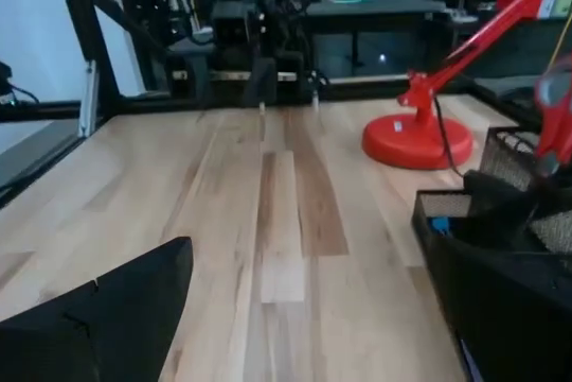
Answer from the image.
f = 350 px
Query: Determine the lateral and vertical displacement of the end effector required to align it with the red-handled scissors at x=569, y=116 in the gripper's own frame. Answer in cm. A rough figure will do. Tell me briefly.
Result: Translate 20 centimeters to the right and 2 centimeters up.
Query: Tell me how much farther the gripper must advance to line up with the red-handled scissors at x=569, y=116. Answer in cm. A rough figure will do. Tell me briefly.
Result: Roughly 16 centimeters.
